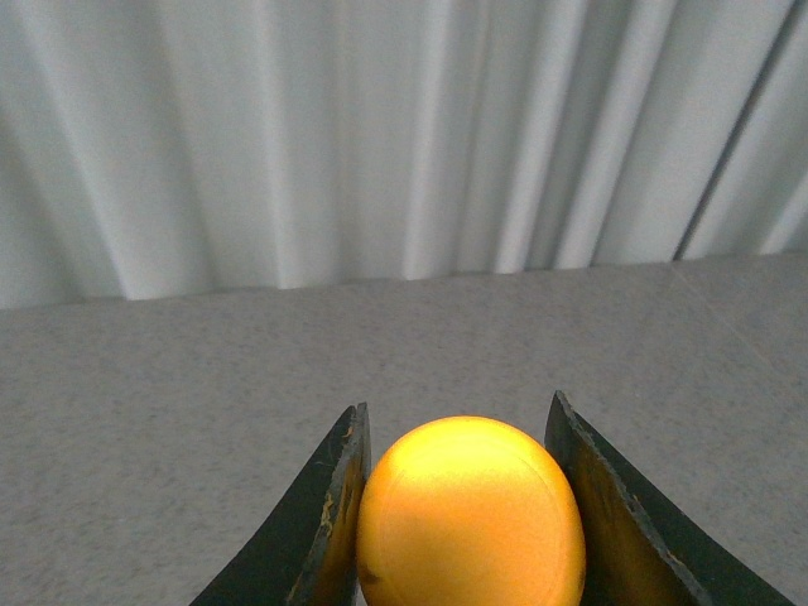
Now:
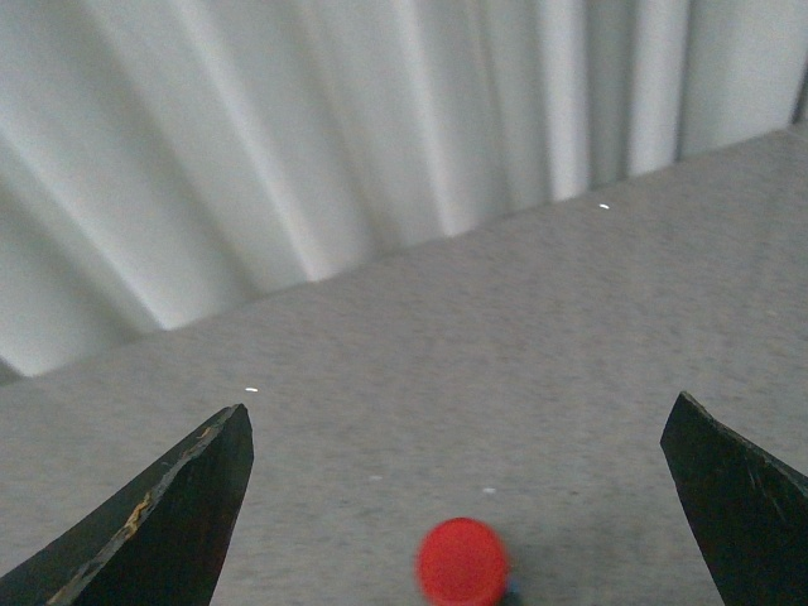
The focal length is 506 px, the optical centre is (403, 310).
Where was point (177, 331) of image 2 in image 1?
[141, 302]
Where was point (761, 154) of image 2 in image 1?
[649, 277]
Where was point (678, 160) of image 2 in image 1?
[592, 266]
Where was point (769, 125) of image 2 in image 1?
[658, 256]
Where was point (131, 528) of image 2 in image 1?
on the gripper
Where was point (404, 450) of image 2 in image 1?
hidden
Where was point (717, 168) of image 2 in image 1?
[618, 279]
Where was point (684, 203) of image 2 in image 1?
[592, 300]
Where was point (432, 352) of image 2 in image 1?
[383, 372]
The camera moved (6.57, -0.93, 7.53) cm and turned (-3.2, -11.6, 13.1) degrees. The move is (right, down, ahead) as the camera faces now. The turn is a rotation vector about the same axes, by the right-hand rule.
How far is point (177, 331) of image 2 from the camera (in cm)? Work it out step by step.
Match in image 1: (141, 302)
Lens distortion: small
With the camera's turn undone = (141, 302) rotated by (3.2, 11.6, -13.1) degrees = (261, 319)
Parallax in x = 261 - 177 = 84 px
Pixels from centre = 261 - 403 = -142 px
Depth = (focal length × move right - pixels from centre × move ahead) / parallax = (506 × 6.57 - (-142) × 7.53) / 84 = (3324.42 - (-1069.26)) / 84 = 4393.68 / 84 = 52.3 cm
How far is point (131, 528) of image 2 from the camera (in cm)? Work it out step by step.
Match in image 1: it moves with the camera, so can't triangulate
Depth ≈ 6.6 cm
